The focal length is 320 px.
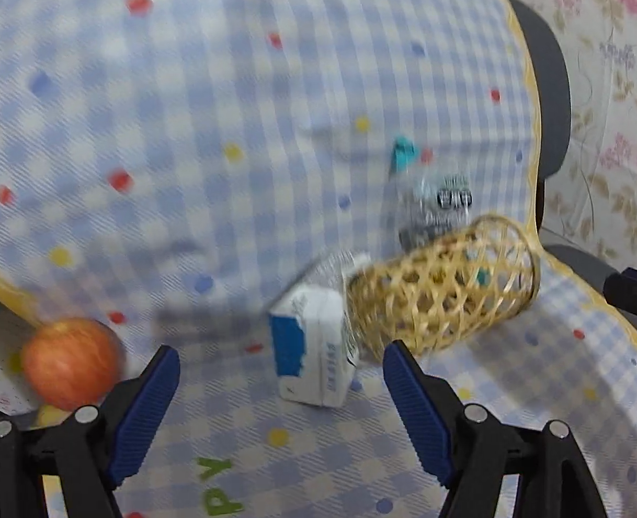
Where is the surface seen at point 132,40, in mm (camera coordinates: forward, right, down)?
(132, -103, -130)

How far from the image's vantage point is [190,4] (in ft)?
0.456

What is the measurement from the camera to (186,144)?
0.170 m

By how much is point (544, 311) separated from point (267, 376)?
27.9cm

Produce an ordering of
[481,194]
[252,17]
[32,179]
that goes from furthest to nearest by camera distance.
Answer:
[481,194]
[252,17]
[32,179]

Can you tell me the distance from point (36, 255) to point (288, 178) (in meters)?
0.184

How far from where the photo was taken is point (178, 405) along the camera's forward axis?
18.9 cm

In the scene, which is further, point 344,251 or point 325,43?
point 344,251

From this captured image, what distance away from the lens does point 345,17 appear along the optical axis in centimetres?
19.8

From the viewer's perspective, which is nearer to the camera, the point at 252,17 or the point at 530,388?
the point at 252,17

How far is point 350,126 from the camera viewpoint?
231 millimetres

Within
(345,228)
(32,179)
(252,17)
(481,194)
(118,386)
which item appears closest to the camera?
(118,386)

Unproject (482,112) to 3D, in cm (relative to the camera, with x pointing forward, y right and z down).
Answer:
(27.6, 17.3, -14.9)

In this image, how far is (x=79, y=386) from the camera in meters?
0.163

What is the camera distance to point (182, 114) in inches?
6.38

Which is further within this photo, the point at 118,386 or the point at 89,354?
the point at 89,354

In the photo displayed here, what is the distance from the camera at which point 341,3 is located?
0.632ft

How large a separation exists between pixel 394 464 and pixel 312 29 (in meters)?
0.289

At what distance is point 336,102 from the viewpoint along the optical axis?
0.218 m

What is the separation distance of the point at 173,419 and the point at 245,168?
17.3cm

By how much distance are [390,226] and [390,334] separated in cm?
13.7

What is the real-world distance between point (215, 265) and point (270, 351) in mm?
80

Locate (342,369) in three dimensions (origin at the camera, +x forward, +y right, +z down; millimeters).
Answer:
(173, 14, 61)
